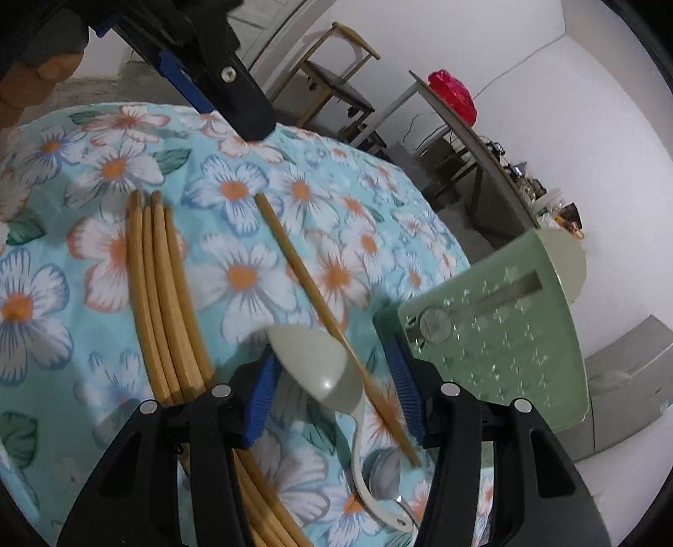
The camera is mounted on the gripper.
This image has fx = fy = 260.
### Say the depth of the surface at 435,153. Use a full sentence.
Measured from the camera, the surface at 435,153 is 156.7 centimetres away.

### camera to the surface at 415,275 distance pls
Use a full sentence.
The surface at 415,275 has a depth from the camera of 26.9 centimetres.

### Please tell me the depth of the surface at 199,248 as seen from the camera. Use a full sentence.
The z-distance from the camera to the surface at 199,248 is 13.1 centimetres.

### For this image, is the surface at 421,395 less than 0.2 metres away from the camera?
Yes.

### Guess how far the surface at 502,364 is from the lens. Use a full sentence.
The distance between the lens and the surface at 502,364 is 13.7 centimetres.

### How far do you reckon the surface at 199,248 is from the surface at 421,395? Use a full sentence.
The direct distance between the surface at 199,248 and the surface at 421,395 works out to 13.0 centimetres.

